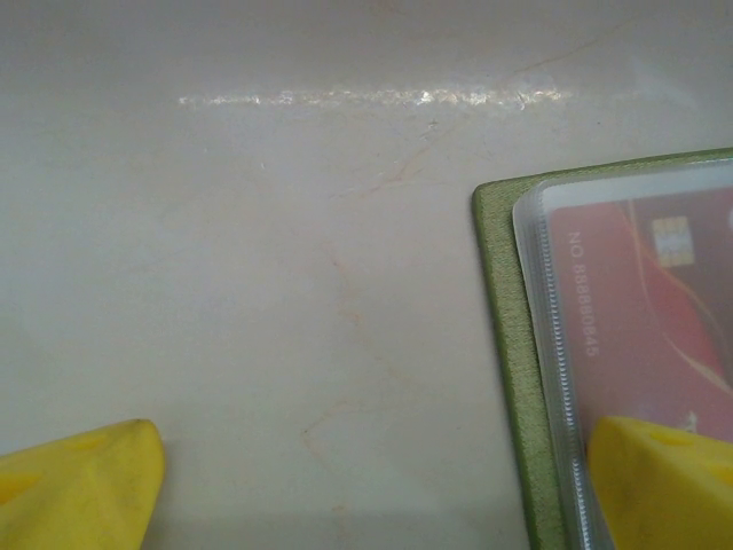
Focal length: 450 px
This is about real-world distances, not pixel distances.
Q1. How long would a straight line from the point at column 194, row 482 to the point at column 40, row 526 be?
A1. around 1.6 inches

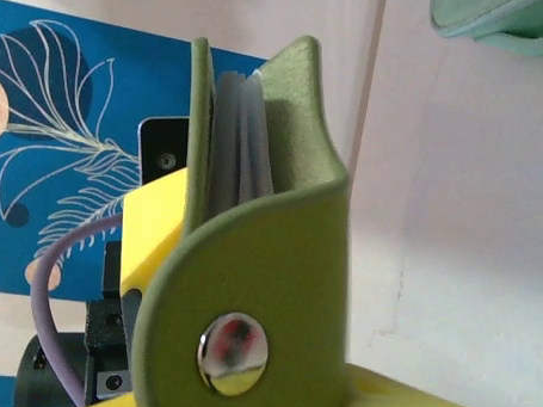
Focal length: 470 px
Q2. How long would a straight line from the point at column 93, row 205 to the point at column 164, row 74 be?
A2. around 8.7 inches

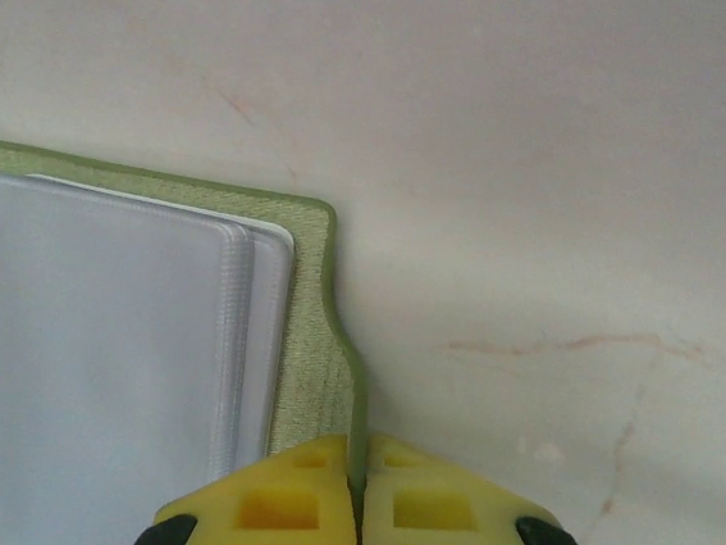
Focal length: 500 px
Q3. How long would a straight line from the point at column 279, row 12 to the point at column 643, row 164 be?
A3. around 2.7 inches

